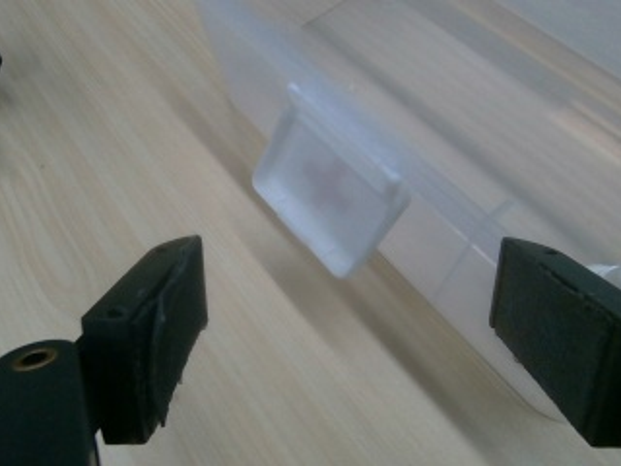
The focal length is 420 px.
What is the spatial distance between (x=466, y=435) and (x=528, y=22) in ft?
0.972

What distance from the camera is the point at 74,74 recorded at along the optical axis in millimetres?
320

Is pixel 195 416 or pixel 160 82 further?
pixel 160 82

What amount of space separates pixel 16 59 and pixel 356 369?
348 millimetres

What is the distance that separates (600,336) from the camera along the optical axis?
6.8cm

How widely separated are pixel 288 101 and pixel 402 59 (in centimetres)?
16.8

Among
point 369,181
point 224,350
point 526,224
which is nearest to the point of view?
point 369,181

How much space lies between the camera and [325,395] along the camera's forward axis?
21.3 cm

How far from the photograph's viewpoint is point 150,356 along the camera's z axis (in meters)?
0.069

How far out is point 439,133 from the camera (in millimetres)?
278

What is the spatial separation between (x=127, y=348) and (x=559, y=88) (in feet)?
1.060

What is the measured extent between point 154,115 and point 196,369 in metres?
0.181

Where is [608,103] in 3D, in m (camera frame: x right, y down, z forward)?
(0.201, -0.087, 0.282)

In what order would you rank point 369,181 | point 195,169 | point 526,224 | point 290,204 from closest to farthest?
point 369,181, point 290,204, point 526,224, point 195,169

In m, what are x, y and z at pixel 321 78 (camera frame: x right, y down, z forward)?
(0.004, -0.063, 0.172)

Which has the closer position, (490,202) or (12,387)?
(12,387)

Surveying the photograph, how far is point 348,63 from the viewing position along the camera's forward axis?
1.014 feet

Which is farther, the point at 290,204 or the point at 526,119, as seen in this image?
the point at 526,119

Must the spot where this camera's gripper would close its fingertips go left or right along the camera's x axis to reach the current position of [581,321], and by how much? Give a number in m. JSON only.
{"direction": "right", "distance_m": 0.038}

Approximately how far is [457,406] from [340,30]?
27.3 cm

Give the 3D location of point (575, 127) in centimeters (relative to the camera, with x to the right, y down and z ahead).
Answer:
(17.4, -6.9, 27.5)

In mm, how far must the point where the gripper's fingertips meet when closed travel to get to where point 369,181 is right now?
56

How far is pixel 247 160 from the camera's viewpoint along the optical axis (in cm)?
27.7

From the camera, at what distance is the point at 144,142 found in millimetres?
289

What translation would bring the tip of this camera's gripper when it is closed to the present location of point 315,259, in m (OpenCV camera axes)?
(-0.006, 0.009, 0.133)

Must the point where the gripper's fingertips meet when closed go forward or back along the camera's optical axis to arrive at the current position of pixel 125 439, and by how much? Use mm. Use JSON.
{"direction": "back", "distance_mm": 42}

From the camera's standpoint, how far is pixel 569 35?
30.9cm
